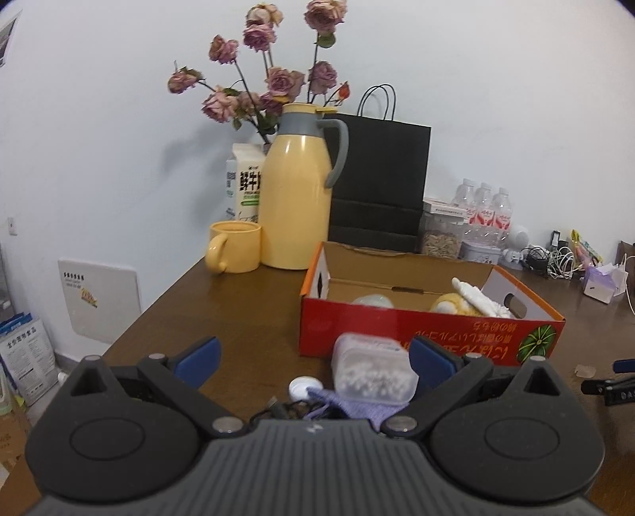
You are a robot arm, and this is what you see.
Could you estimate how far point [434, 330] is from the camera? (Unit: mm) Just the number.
281
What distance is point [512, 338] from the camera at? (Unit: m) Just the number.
0.276
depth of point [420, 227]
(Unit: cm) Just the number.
69.3
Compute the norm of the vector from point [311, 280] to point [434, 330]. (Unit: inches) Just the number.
5.8
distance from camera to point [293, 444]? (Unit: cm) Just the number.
5.3
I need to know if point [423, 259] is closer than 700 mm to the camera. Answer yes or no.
yes
